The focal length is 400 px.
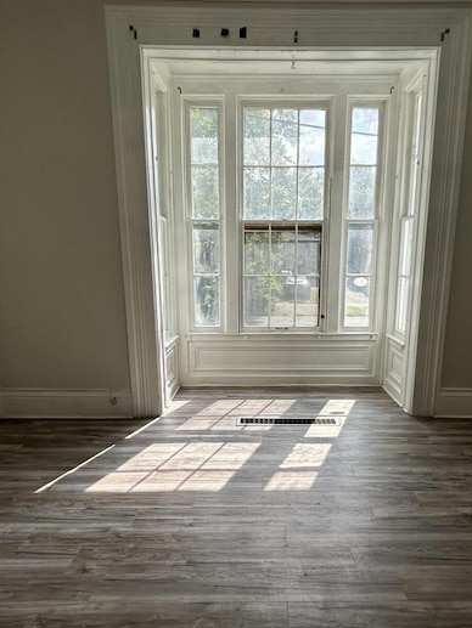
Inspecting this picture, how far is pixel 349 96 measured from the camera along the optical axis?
12.8ft

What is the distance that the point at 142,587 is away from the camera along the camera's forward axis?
1.58m

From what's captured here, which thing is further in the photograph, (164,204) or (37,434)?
(164,204)

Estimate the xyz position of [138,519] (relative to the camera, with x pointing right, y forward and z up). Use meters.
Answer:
(-0.50, 2.04, -1.07)

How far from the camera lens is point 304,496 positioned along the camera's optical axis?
7.12 feet

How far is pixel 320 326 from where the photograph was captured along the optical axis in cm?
409

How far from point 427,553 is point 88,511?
1709 millimetres

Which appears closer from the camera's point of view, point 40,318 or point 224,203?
point 40,318

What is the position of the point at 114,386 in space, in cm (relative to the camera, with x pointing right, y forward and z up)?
(-99, 344, -64)

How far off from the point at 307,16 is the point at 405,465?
125 inches

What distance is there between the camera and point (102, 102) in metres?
3.23

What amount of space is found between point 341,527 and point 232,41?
327 centimetres

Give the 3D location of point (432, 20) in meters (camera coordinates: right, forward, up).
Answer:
(1.41, 2.96, 2.05)

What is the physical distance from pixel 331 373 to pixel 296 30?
9.46 feet

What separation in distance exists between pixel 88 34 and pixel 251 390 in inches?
122

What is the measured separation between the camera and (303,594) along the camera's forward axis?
1.49 metres

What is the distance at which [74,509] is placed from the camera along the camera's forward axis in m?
2.15

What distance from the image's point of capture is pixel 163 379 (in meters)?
3.53

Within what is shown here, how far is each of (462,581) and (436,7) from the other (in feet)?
11.8

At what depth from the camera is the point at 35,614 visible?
149cm

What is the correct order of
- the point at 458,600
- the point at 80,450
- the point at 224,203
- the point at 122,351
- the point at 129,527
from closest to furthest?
the point at 458,600 → the point at 129,527 → the point at 80,450 → the point at 122,351 → the point at 224,203

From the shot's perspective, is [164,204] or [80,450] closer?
[80,450]

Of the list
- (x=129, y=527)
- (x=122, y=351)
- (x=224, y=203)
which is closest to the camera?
(x=129, y=527)
